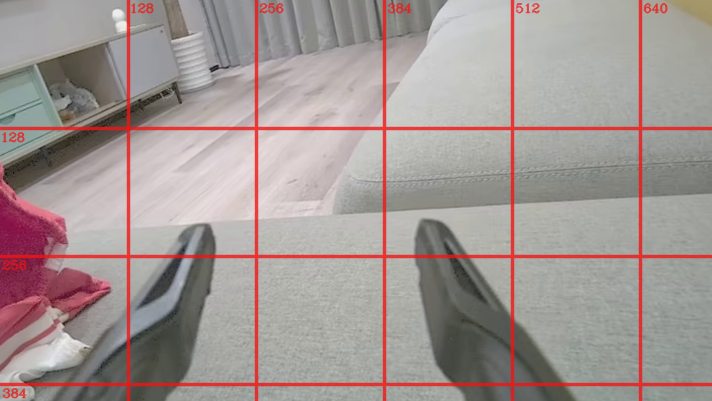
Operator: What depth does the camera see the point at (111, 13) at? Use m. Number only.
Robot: 2.960
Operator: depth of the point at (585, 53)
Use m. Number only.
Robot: 0.760
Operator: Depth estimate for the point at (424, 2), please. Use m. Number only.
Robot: 3.443
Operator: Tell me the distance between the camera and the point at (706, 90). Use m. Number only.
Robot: 0.576
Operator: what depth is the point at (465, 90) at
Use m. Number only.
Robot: 0.724
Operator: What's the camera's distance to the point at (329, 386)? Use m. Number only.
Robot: 0.246
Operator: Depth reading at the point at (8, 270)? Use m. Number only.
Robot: 0.307
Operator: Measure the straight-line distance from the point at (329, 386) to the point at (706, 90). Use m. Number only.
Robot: 0.558
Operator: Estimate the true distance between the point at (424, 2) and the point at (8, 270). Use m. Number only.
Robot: 3.500
